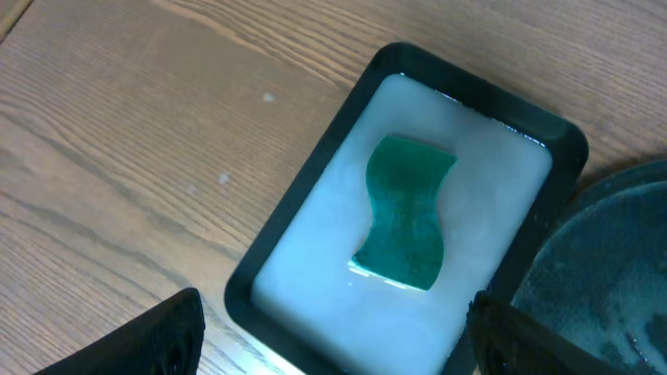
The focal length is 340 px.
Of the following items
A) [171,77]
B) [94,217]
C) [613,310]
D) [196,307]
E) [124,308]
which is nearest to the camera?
[196,307]

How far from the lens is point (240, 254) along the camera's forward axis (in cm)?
30.6

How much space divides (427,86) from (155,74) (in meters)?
0.279

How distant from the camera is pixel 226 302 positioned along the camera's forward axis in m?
0.258

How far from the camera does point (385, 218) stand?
0.272 m

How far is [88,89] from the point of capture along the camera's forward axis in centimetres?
35.8

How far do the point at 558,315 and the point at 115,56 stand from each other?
49.3 cm

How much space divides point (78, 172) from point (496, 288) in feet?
1.335

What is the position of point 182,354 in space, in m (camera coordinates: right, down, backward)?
(-0.039, 0.042, -0.085)

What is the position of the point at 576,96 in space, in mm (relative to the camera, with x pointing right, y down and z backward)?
(219, -84, -306)

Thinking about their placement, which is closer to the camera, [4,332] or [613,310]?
[613,310]

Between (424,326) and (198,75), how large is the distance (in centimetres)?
32.3

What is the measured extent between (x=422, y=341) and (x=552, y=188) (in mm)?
165

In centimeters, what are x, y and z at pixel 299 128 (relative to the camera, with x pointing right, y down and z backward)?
(-3.6, -5.7, -32.5)

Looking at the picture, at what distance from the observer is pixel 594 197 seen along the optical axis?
278mm

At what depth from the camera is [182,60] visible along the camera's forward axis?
353mm

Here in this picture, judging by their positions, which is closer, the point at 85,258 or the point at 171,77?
the point at 85,258

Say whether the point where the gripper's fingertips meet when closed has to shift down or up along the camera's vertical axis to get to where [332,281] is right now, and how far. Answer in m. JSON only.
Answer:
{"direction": "down", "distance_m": 0.047}

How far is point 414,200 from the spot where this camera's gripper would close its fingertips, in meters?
0.188

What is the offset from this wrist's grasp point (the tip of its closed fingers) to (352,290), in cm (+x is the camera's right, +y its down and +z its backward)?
(1.4, 5.3, -19.2)

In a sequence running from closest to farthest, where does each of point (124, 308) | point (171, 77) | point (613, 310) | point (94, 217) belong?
1. point (613, 310)
2. point (124, 308)
3. point (94, 217)
4. point (171, 77)

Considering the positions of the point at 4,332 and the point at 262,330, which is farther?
the point at 4,332

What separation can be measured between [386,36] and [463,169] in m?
0.153

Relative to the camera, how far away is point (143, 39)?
14.32 inches

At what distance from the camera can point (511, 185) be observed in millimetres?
291

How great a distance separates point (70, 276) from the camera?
0.318m

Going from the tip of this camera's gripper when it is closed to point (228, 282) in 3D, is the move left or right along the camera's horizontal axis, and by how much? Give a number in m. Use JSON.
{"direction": "left", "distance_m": 0.084}
